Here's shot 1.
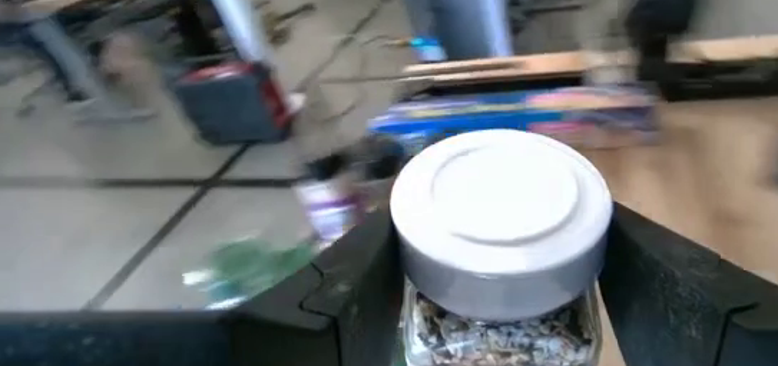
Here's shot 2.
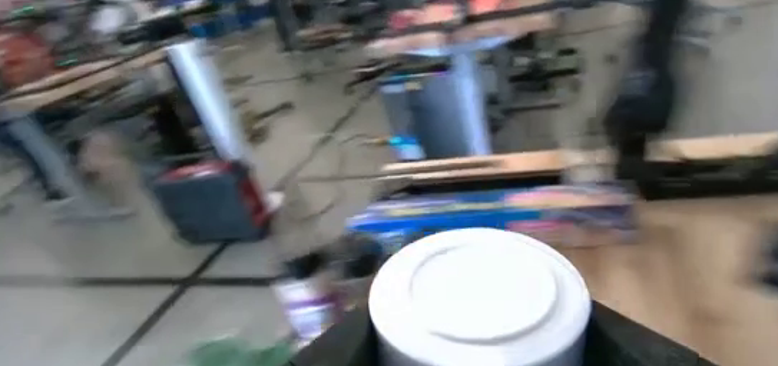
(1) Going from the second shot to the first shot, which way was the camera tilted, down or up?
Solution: down
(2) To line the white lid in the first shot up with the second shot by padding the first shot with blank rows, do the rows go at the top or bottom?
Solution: top
